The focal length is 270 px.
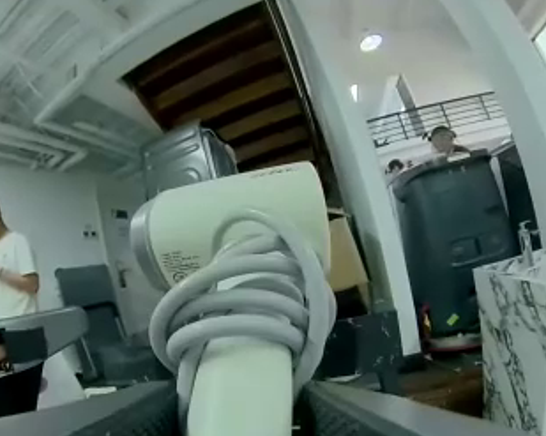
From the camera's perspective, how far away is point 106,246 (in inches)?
109.49

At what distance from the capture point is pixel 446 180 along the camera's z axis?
4.294 ft

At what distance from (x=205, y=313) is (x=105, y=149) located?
10.232 feet

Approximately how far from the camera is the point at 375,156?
1.319 m

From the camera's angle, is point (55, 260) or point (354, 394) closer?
point (354, 394)

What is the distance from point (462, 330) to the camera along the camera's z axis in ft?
3.878

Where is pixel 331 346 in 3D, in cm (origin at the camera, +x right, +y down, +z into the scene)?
(15.1, 31.8, 61.6)

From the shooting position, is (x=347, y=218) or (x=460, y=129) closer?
(x=347, y=218)

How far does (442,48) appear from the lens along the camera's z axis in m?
4.760

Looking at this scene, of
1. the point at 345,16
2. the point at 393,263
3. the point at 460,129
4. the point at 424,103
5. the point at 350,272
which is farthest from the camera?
the point at 424,103

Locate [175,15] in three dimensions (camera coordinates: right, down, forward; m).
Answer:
(-0.580, -1.320, 1.458)

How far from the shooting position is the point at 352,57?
16.930 ft

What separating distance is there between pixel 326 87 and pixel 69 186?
2768 millimetres

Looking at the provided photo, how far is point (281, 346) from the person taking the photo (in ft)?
0.279

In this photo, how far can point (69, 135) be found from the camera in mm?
2024

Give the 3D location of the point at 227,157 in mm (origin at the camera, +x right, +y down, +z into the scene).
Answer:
(-326, -439, 1913)

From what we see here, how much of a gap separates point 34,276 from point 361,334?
5.296 feet

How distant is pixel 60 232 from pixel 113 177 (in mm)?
1180

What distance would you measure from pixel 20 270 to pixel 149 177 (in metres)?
0.973

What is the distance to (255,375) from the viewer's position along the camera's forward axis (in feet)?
0.247

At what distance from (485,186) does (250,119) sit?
193.2cm

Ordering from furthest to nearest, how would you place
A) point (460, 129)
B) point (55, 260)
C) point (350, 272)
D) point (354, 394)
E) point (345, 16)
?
point (460, 129), point (345, 16), point (55, 260), point (350, 272), point (354, 394)

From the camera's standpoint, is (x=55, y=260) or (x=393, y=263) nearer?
(x=393, y=263)
